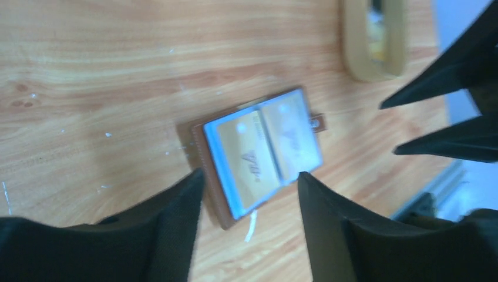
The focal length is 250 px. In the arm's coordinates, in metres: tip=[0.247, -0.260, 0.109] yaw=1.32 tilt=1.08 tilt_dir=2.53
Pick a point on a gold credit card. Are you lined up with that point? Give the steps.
Gold credit card: pixel (241, 132)
Spot straight below the gripper: (192, 171)
Gap right in the image ~ 0.040 m
Gap up in the image ~ 0.038 m
Image right, in the arm's axes = (cos(yaw), sin(yaw)) = (cos(1.32), sin(1.32)) = (0.248, 0.969)
Image up, in the arm's axes = (-sin(yaw), cos(yaw)) = (-0.969, 0.248)
Move = gap right * image right + gap up * image up = 0.040 * (0.248, 0.969) + 0.038 * (-0.969, 0.248) = (-0.027, 0.048) m
New position = tip + move = (0.247, -0.260) + (-0.027, 0.048) = (0.220, -0.212) m
Distance to move = sqrt((-0.027)**2 + 0.048**2) = 0.055 m
Lined up (within 0.02 m)? 0.055 >= 0.02, so no
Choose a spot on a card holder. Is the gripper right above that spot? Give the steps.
Card holder: pixel (256, 143)
Spot straight below the gripper: (192, 171)
Gap right in the image ~ 0.060 m
Gap up in the image ~ 0.029 m
Image right, in the arm's axes = (cos(yaw), sin(yaw)) = (cos(1.32), sin(1.32)) = (0.248, 0.969)
Image up, in the arm's axes = (-sin(yaw), cos(yaw)) = (-0.969, 0.248)
Move = gap right * image right + gap up * image up = 0.060 * (0.248, 0.969) + 0.029 * (-0.969, 0.248) = (-0.013, 0.065) m
New position = tip + move = (0.247, -0.260) + (-0.013, 0.065) = (0.234, -0.195) m
Distance to move = sqrt((-0.013)**2 + 0.065**2) = 0.066 m
Lined up (within 0.02 m)? 0.066 >= 0.02, so no
